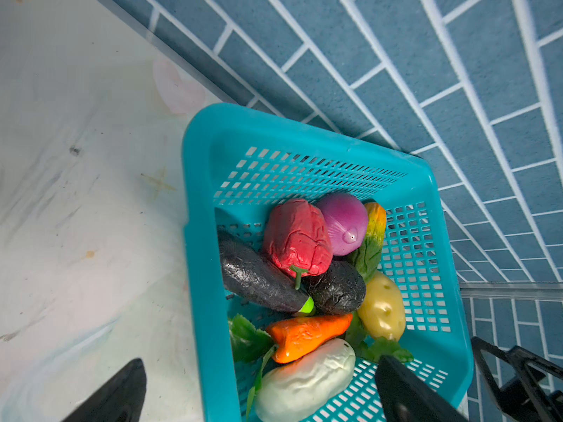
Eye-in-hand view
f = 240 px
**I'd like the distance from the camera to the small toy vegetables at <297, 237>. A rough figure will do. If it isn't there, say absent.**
About 21 cm

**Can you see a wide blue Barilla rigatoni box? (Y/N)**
N

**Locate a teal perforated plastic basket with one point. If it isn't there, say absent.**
<202, 219>

